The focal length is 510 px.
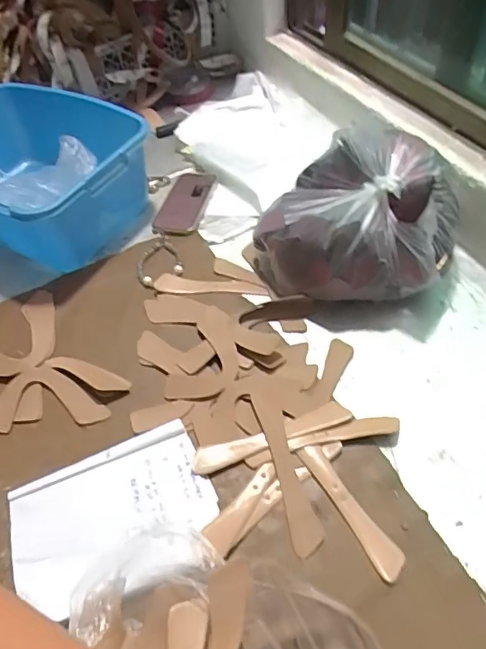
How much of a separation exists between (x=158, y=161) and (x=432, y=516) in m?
0.79

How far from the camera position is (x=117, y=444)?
1.976 feet

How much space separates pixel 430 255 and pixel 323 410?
234 mm

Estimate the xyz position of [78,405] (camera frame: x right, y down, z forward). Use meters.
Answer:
(-0.210, 0.104, 0.647)

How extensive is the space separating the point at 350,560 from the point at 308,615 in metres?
0.13

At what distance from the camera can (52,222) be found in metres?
0.79

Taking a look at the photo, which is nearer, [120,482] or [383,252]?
[120,482]

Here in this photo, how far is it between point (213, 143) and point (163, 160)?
4.10 inches

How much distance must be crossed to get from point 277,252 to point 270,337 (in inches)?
4.73

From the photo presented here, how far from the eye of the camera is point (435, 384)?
65.1 centimetres

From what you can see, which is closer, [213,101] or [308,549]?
[308,549]

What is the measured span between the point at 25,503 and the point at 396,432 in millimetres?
434

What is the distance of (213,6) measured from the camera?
105.9cm

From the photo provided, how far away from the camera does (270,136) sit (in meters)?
0.97

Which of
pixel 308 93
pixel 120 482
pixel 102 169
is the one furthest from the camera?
pixel 308 93

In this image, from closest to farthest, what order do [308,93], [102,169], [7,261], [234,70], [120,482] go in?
[120,482]
[102,169]
[7,261]
[308,93]
[234,70]

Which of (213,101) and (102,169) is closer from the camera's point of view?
(102,169)

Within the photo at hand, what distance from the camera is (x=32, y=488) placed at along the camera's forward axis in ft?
1.89

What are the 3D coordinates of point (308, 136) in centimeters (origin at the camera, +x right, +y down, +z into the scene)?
(11.4, -32.9, 88.6)

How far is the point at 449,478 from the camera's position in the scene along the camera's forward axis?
0.56 metres

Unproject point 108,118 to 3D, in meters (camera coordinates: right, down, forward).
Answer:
(-0.226, -0.345, 0.847)

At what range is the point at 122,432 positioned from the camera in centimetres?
61.7

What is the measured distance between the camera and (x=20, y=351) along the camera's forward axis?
70.2 cm
